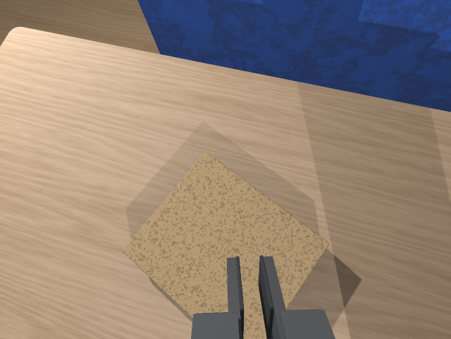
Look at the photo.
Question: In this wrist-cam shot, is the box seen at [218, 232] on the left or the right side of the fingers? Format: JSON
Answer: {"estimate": "left"}

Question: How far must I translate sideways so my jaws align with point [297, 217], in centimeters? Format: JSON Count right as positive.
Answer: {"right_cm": 6.9}

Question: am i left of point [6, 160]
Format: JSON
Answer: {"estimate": false}

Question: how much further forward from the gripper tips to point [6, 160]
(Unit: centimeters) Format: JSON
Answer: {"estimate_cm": 20.2}

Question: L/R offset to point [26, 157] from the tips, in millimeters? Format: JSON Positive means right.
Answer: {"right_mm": -246}

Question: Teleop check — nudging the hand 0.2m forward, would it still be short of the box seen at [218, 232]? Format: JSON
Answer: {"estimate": false}

